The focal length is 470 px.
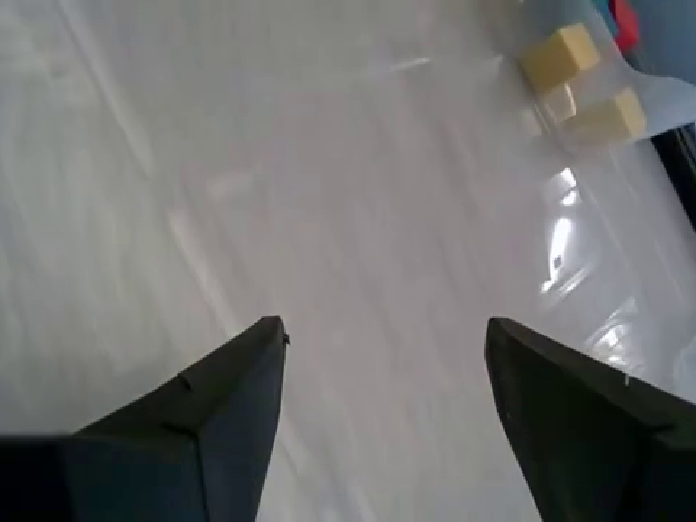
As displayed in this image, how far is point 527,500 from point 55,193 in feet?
0.831

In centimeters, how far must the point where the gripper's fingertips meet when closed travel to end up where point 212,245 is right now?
10.2

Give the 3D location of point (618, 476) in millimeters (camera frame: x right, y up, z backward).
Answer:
(38, -30, -65)

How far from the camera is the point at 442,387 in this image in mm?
227

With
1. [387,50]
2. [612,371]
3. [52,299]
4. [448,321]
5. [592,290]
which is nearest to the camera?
[612,371]

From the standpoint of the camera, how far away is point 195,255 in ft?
0.593

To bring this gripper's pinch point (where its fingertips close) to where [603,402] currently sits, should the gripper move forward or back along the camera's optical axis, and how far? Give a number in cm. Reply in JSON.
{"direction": "back", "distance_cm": 4.2}

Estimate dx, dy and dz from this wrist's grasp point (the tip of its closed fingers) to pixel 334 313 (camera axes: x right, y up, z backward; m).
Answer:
(-0.015, -0.005, -0.097)

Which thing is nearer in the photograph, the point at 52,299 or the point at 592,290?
the point at 52,299

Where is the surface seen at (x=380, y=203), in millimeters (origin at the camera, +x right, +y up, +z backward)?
(16, 28, -233)

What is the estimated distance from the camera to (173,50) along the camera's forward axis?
19.5 centimetres

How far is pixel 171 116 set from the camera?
0.618ft

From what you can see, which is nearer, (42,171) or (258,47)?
(42,171)

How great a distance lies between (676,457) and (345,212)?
0.581 ft

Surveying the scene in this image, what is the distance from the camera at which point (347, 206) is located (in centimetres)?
22.3

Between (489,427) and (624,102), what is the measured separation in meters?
0.216

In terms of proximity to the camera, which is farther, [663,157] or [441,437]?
[663,157]

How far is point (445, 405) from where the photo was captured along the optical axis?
22.6 cm

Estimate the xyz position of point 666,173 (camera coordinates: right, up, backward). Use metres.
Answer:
(0.268, 0.074, -0.395)

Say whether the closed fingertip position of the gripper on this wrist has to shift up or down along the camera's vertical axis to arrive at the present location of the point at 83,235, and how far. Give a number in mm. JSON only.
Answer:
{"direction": "up", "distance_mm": 27}

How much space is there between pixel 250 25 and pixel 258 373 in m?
0.191

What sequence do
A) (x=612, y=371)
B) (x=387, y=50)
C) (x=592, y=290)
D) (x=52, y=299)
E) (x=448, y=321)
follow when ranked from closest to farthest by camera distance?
(x=612, y=371) < (x=52, y=299) < (x=448, y=321) < (x=387, y=50) < (x=592, y=290)

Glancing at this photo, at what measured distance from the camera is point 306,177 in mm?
215

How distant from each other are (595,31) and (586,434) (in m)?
0.296

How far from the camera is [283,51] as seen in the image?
0.224 m

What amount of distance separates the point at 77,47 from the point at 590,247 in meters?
0.310

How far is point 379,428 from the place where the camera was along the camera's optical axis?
8.07 inches
